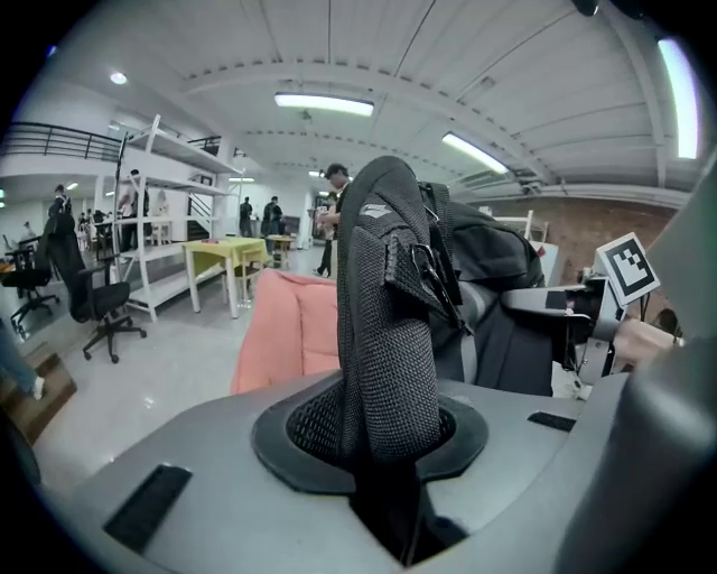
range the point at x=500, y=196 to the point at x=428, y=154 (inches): 81.5
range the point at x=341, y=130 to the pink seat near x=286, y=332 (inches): 150.2
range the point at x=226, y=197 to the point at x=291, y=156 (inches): 93.0
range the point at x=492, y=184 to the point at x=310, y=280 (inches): 170.7
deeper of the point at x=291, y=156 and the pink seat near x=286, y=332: point at x=291, y=156
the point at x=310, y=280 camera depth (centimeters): 54.6
